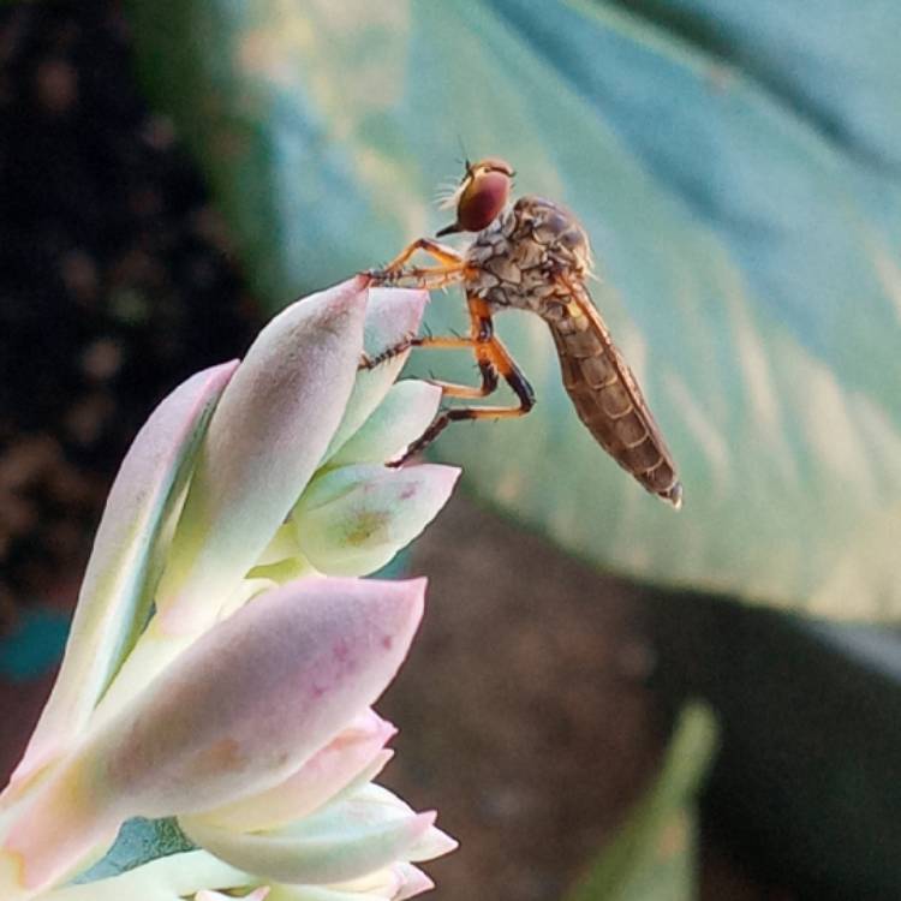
Looking through the camera, the pointed succulent leaf at x=125, y=560 is about 0.080 m away.
Looking through the camera, the point at x=268, y=712 is about 0.072 m away.
Looking through the camera, the point at x=213, y=421 is about 0.079 m away.
